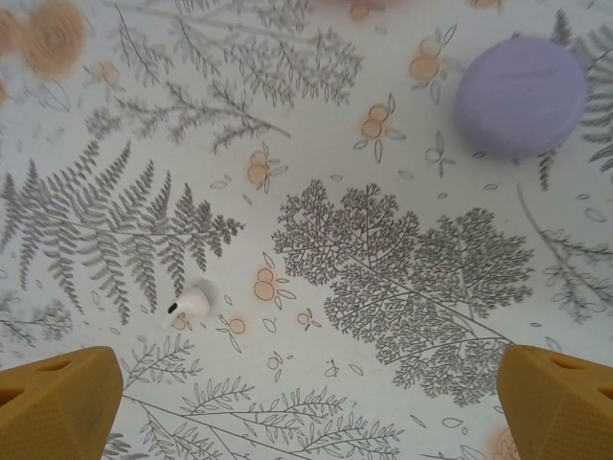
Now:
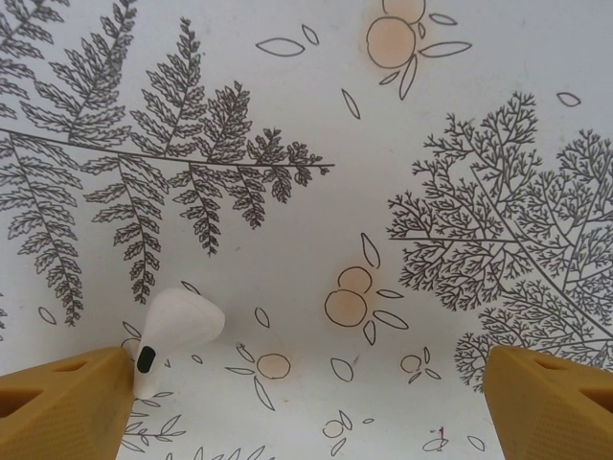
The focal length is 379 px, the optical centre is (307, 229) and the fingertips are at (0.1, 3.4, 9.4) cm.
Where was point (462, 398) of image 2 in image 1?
[337, 338]
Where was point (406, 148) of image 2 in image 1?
[273, 212]
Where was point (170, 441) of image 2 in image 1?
[196, 375]
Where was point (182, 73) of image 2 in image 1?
[186, 201]
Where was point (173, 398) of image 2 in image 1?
[195, 348]
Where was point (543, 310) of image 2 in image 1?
[364, 280]
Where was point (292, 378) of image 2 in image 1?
[247, 332]
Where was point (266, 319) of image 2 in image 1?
[230, 300]
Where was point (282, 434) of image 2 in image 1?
[247, 368]
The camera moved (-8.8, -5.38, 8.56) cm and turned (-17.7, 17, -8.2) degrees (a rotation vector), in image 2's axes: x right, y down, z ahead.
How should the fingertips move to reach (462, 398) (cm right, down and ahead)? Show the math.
Same point in image 1: (337, 338)
Lens distortion: small
Corrected for the turn = (337, 338) rotated by (17.7, -17, 8.2) degrees = (216, 214)
Parallax in x = 216 - 462 = -246 px
Pixels from centre = 216 - 307 = -91 px
Depth = (focal length · move right - pixels from centre · move ahead) / parallax = (379 · (-8.8) - (-91) · 8.56) / (-246) = (-3335.2 - (-778.96)) / (-246) = -2556.24 / (-246) = 10.4 cm
Right of the camera = (x - centre x) · depth / focal length = (462 - 307) · 10.4 / 379 = 4.3 cm
Down from the camera = (y - centre y) · depth / focal length = (398 - 229) · 10.4 / 379 = 4.6 cm
Offset = (right, down, depth) - fingertips = (4.3, 4.6, 10.4) - (0.1, 3.4, 9.4) = (4.2, 1.2, 1.0) cm
Is that point where the fingertips would close? maybe
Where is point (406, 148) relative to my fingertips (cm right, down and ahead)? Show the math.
Same point in image 1: (273, 212)
Lens distortion: small
Corrected for the turn = (273, 212) rotated by (17.7, -17, 8.2) degrees = (158, 68)
Parallax in x = 158 - 406 = -248 px
Pixels from centre = 158 - 307 = -149 px
Depth = (focal length · move right - pixels from centre · move ahead) / parallax = (379 · (-8.8) - (-149) · 8.56) / (-248) = (-3335.2 - (-1275.44)) / (-248) = -2059.76 / (-248) = 8.3 cm
Right of the camera = (x - centre x) · depth / focal length = (406 - 307) · 8.3 / 379 = 2.2 cm
Down from the camera = (y - centre y) · depth / focal length = (148 - 229) · 8.3 / 379 = -1.8 cm
Offset = (right, down, depth) - fingertips = (2.2, -1.8, 8.3) - (0.1, 3.4, 9.4) = (2.1, -5.2, -1.1) cm
Is that point where the fingertips would close? no
